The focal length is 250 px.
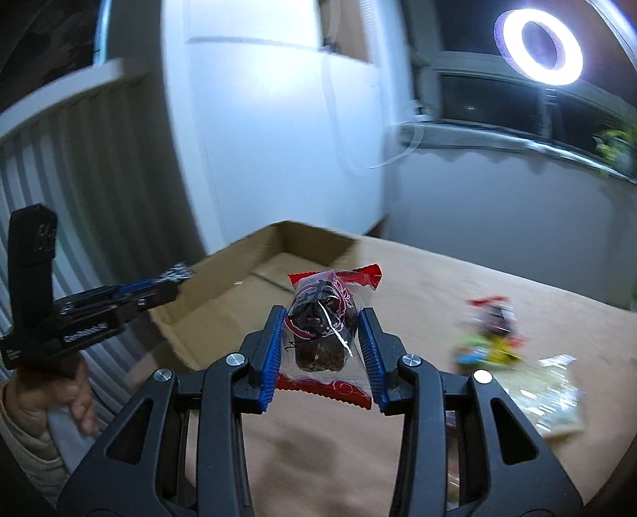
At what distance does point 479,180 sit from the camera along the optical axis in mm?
602

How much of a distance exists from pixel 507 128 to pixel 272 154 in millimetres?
1377

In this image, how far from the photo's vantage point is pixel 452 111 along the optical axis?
3.674 feet

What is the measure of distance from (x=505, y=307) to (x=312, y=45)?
0.574 metres

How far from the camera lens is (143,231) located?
35.1 centimetres

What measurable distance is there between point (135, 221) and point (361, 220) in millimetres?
589

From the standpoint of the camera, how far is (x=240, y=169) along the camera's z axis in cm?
35.2

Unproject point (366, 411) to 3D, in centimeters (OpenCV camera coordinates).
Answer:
(4.2, 14.3, 18.4)

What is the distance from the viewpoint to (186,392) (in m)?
0.060

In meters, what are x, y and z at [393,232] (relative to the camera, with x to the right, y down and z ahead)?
(0.278, -0.071, 0.895)

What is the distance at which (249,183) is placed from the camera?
1.228ft

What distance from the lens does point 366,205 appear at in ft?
2.363

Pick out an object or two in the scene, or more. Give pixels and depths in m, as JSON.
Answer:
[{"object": "tan tabletop", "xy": [498, 286], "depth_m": 0.292}]

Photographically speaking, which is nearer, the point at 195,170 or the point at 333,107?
the point at 195,170

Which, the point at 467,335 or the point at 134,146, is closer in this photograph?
the point at 467,335

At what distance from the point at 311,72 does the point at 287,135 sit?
16.2cm

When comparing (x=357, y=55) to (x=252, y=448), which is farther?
(x=357, y=55)

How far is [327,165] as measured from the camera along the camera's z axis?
525 millimetres
